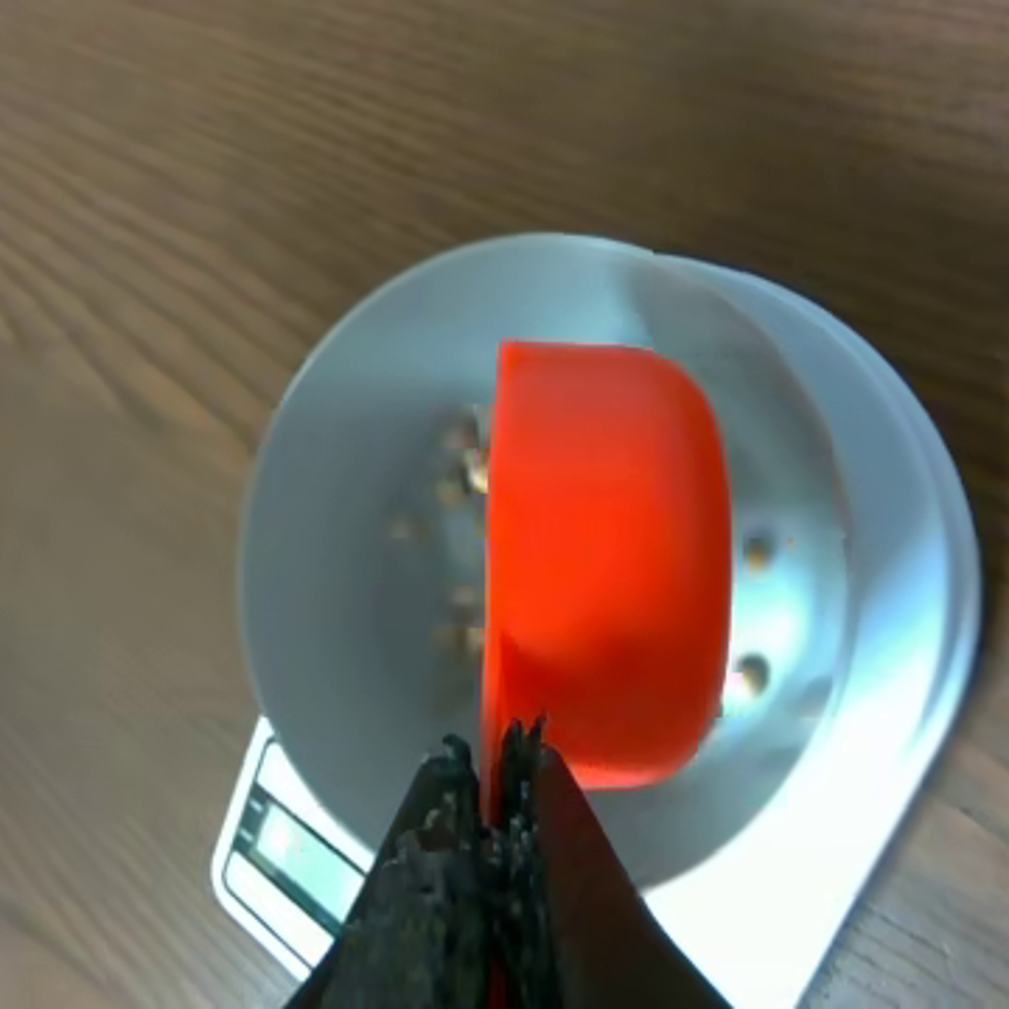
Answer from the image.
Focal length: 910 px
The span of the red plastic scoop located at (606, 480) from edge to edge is 30 millimetres.
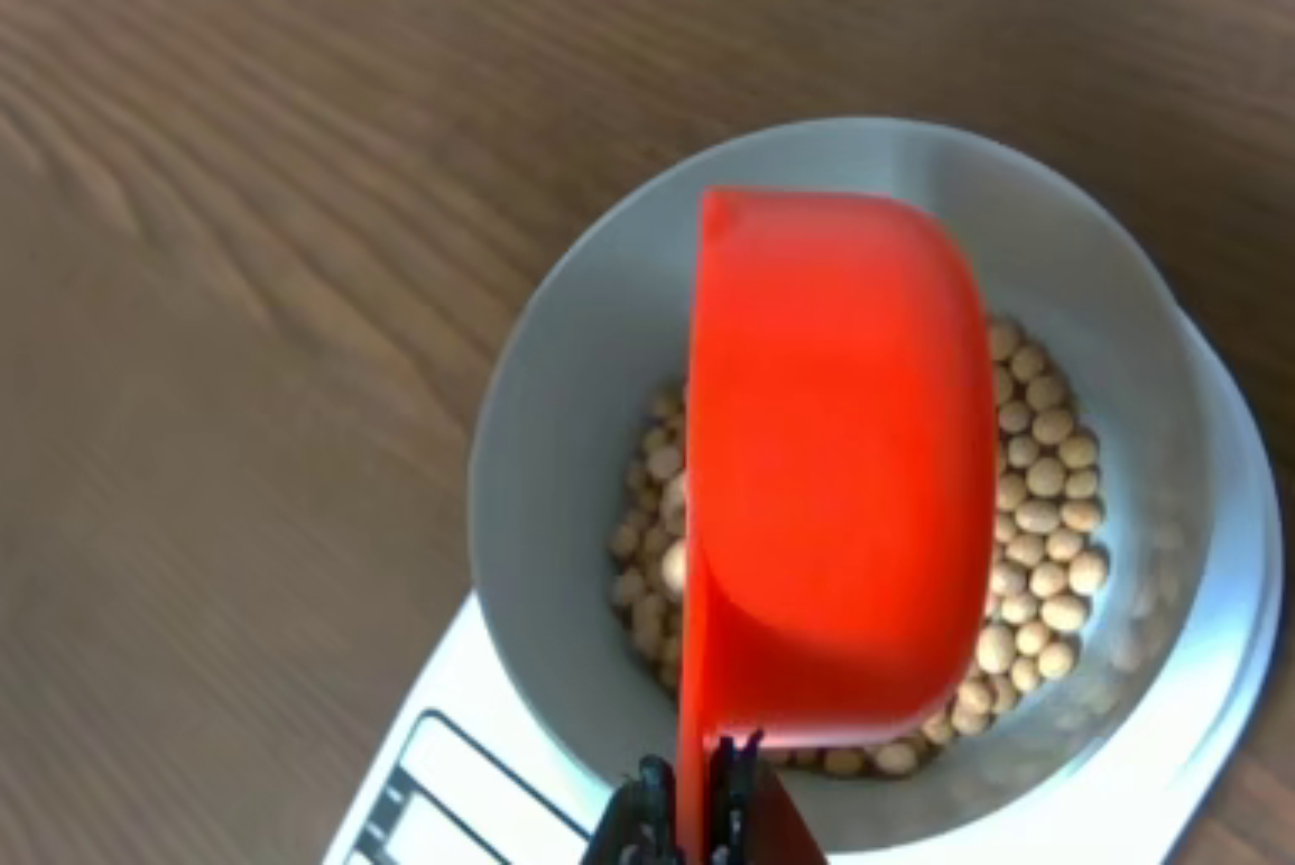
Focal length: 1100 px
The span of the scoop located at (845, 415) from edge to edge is 28 millimetres.
